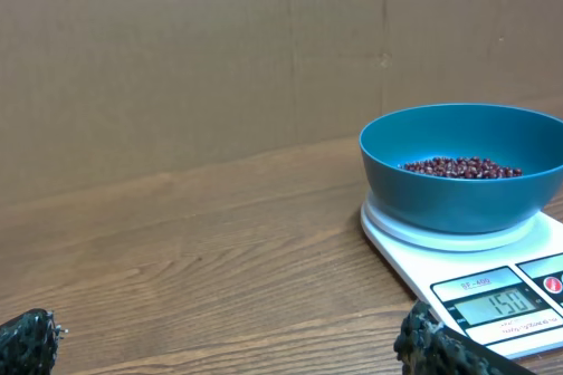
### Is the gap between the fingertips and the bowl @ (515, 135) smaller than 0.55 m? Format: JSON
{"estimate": true}

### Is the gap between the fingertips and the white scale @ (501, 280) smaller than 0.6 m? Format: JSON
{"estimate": true}

